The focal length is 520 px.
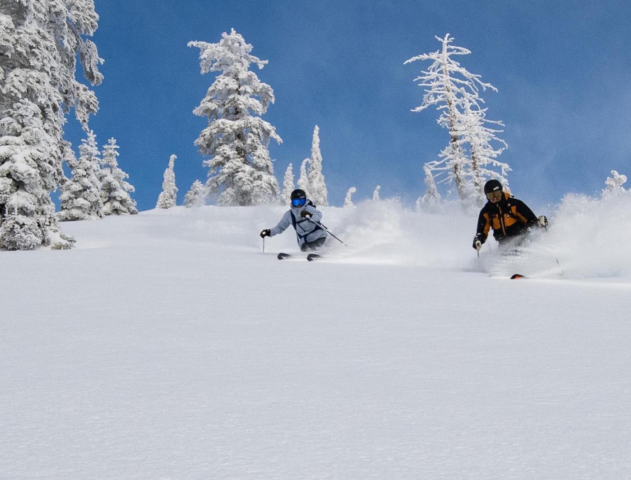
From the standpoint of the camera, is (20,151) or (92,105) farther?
(92,105)

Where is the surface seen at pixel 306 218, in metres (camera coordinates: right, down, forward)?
(-0.20, -0.47, 11.00)

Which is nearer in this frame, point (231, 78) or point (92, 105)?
point (92, 105)

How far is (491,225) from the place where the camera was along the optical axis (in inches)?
325

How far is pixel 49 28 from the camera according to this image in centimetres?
1928

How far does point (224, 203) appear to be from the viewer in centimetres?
3008

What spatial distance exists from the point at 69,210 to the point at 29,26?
10501mm

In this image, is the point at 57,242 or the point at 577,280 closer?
the point at 577,280

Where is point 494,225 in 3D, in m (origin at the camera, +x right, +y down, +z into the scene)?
(2.83, -0.23, 8.20)

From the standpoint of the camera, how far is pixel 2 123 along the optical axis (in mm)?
13680

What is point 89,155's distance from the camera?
2731 cm

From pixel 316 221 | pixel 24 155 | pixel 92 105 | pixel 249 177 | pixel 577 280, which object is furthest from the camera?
pixel 249 177

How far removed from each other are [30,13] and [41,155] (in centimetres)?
653

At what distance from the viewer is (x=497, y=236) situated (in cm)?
819

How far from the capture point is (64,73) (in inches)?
798

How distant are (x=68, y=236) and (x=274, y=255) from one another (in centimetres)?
662

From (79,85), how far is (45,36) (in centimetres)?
519

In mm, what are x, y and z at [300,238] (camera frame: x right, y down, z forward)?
(-327, -39, 11500)

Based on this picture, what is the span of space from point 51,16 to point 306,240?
14869 mm

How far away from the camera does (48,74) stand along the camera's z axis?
55.4 ft

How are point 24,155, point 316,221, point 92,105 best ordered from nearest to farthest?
point 316,221 < point 24,155 < point 92,105

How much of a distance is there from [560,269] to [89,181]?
2395cm

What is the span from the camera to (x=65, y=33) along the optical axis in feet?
64.8
